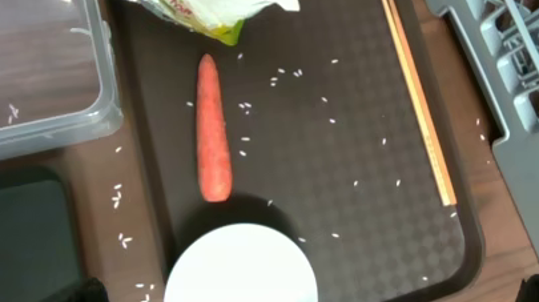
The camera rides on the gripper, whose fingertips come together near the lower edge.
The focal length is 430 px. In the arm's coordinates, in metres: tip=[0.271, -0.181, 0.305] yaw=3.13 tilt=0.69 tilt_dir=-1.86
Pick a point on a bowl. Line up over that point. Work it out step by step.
Bowl: pixel (241, 265)
Spot straight below the gripper: (237, 252)
Offset right in the image ≈ 0.005 m
Offset up in the image ≈ -0.011 m
Image right, in the arm's axes = (cos(yaw), sin(yaw)) = (cos(3.13), sin(3.13)) = (-1.000, 0.012)
Image up, in the arm's axes = (-sin(yaw), cos(yaw)) = (-0.012, -1.000)
Move = offset right × image right + offset up × image up = 0.005 × (-1.000, 0.012) + (-0.011) × (-0.012, -1.000) = (-0.005, 0.011) m
Target = tip + move = (0.271, -0.181) + (-0.005, 0.011) = (0.266, -0.170) m
Distance to move = √((-0.005)² + 0.011²) = 0.012 m
Lined up before the move (within 0.02 m)? 0.012 < 0.02, so yes
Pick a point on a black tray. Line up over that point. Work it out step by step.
Black tray: pixel (401, 258)
Spot straight below the gripper: (237, 252)
Offset right in the image ≈ 0.160 m
Offset up in the image ≈ -0.006 m
Image right, in the arm's axes = (cos(yaw), sin(yaw)) = (cos(3.13), sin(3.13)) = (-1.000, 0.012)
Image up, in the arm's axes = (-sin(yaw), cos(yaw)) = (-0.012, -1.000)
Move = offset right × image right + offset up × image up = 0.160 × (-1.000, 0.012) + (-0.006) × (-0.012, -1.000) = (-0.160, 0.008) m
Target = tip + move = (0.271, -0.181) + (-0.160, 0.008) = (0.111, -0.173) m
Distance to move = √((-0.160)² + 0.008²) = 0.160 m
Lined up before the move (within 0.02 m)? 0.160 ≥ 0.02, so no
